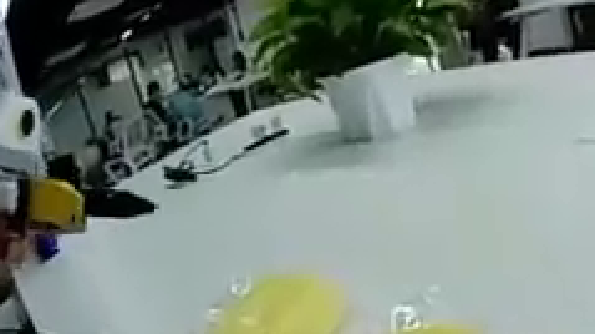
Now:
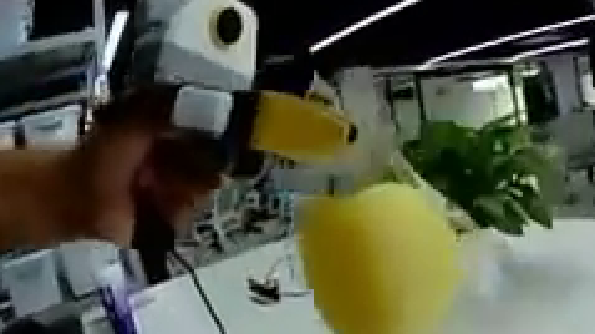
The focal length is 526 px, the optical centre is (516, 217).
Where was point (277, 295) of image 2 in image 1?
[193, 175]
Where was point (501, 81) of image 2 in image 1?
out of view
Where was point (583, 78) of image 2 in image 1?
out of view
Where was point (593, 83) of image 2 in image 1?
out of view
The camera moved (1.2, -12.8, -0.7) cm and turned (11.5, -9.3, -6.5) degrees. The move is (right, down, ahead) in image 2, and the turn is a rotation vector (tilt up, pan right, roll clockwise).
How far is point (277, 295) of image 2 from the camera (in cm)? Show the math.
In image 1: (193, 175)
Lens distortion: too large to triangulate
Estimated depth ≈ 112.2 cm
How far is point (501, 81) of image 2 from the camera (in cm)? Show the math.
In image 1: out of view, so can't triangulate
Estimated depth ≈ 570.1 cm
